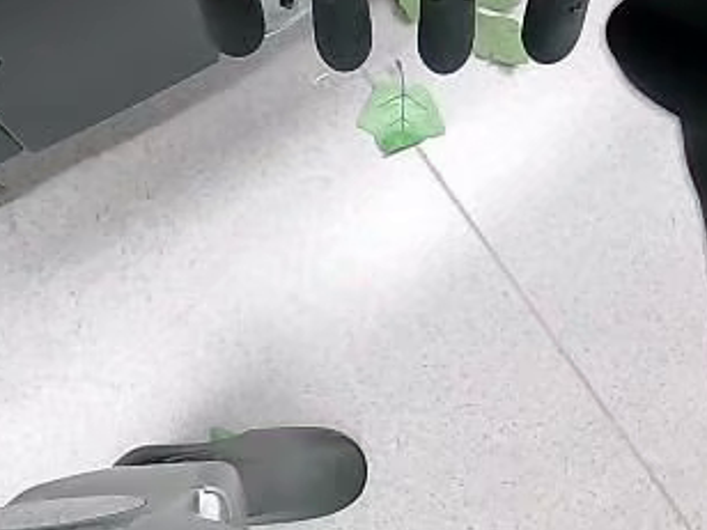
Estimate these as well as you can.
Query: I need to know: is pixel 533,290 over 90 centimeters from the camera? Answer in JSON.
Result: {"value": false}
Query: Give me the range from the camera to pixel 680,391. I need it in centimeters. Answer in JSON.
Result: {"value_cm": 63.5}
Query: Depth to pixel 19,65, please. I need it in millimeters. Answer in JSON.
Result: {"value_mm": 431}
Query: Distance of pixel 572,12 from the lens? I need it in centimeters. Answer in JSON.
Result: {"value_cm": 16.5}
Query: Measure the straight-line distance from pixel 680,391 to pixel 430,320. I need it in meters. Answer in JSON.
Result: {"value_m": 0.244}
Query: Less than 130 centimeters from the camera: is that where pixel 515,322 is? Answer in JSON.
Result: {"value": true}
